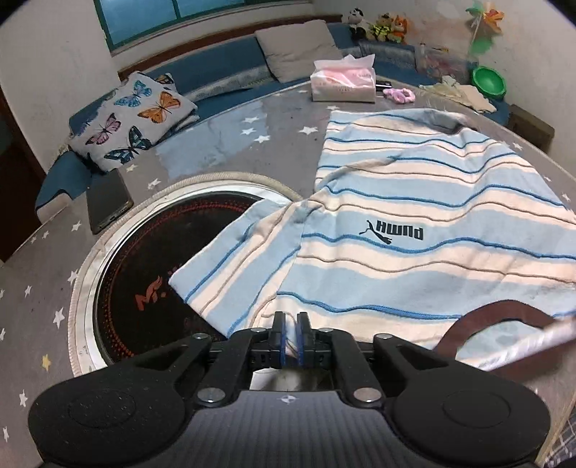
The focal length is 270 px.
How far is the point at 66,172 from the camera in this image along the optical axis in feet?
2.876

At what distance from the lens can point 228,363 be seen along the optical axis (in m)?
0.077

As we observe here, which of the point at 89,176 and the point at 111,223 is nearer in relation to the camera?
the point at 111,223

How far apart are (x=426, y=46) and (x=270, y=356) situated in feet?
6.907

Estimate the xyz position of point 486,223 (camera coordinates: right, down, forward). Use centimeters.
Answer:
(17.9, -2.8, 19.4)

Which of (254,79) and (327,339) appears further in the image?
(254,79)

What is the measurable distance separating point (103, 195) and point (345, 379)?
44.8cm

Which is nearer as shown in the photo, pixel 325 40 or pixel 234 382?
pixel 234 382

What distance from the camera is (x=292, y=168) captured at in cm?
32.1

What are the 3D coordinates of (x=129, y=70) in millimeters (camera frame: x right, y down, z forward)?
(-1135, -1301, 1307)

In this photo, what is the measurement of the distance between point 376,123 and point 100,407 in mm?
415

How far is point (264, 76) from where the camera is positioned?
1.617 meters

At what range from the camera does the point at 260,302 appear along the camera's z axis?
0.627ft

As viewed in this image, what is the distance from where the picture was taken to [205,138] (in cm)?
41.8

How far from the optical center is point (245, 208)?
0.958ft

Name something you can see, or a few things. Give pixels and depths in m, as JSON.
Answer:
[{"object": "blue-and-cream striped knit shirt", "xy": [414, 230], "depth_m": 0.212}, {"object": "desk", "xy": [223, 119], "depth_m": 0.464}]

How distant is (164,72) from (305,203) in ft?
5.592

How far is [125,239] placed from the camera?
0.293 metres
